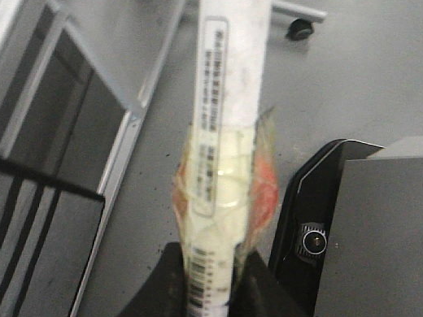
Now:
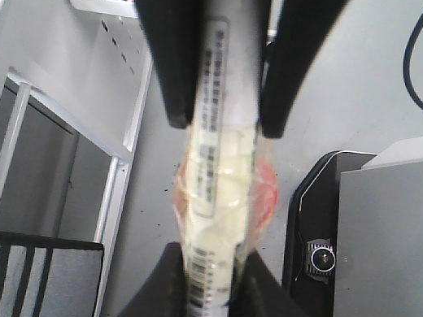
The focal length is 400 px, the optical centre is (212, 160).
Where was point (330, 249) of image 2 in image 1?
[323, 233]
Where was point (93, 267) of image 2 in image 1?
[93, 218]
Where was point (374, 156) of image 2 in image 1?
[381, 148]
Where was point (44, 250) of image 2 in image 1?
[52, 191]
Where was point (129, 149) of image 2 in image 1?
[143, 105]
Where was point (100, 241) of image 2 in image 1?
[102, 193]
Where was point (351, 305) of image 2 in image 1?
[336, 289]
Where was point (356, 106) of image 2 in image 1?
[368, 98]
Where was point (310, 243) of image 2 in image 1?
[304, 225]
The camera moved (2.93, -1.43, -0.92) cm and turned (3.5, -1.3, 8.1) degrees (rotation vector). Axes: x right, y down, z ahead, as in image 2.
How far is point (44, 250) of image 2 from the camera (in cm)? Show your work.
In image 1: (52, 191)
Lens distortion: small
Corrected for the turn = (52, 191) rotated by (-3.5, 1.3, -8.1) degrees = (69, 237)
Shift in x = 69 - 44 = 25 px
Pixels from centre = 69 - 212 = -143 px
Depth = (focal length * move right - pixels from centre * move ahead) / shift = (400 * 2.93 - (-143) * (-0.92)) / 25 = (1172 - 131.56) / 25 = 1040.44 / 25 = 41.6 cm
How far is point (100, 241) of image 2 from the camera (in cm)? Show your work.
In image 1: (102, 193)
Lens distortion: small
Corrected for the turn = (102, 193) rotated by (-3.5, 1.3, -8.1) degrees = (118, 232)
Shift in x = 118 - 100 = 18 px
Pixels from centre = 118 - 212 = -94 px
Depth = (focal length * move right - pixels from centre * move ahead) / shift = (400 * 2.93 - (-94) * (-0.92)) / 18 = (1172 - 86.48) / 18 = 1085.52 / 18 = 60.3 cm
